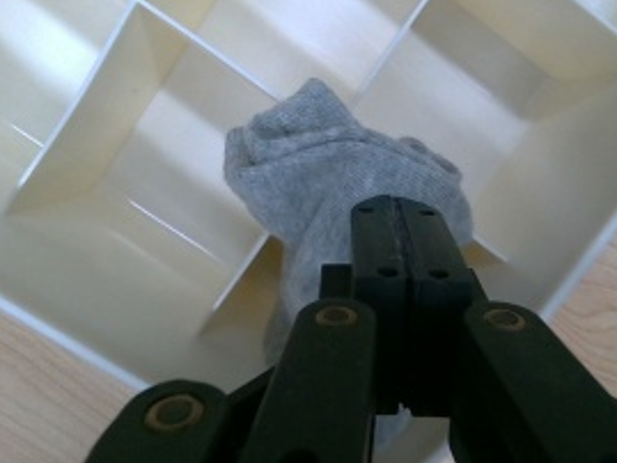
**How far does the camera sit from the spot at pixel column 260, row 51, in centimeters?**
16.8 cm.

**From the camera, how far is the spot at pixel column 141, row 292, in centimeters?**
14.1 cm.

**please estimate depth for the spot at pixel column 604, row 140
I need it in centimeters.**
12.1 cm.

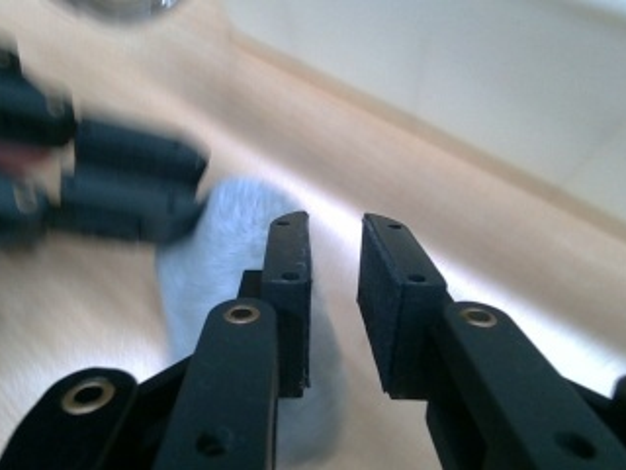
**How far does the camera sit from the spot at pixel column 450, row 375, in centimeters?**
6.7 cm.

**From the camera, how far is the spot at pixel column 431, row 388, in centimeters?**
7.4 cm.

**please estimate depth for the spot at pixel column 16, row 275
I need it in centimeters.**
16.2 cm.

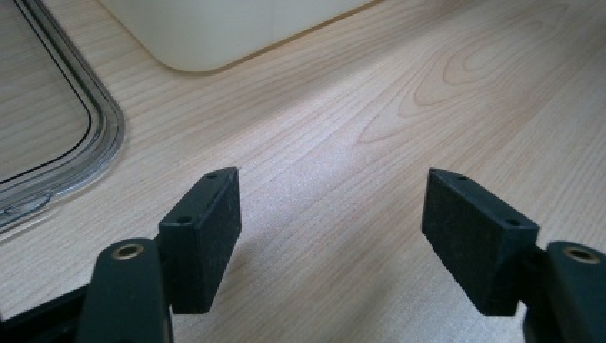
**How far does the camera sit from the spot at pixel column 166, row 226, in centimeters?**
6.4 cm.

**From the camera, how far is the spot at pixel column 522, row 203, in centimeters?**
13.6 cm.

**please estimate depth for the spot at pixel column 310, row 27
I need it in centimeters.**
19.6 cm.

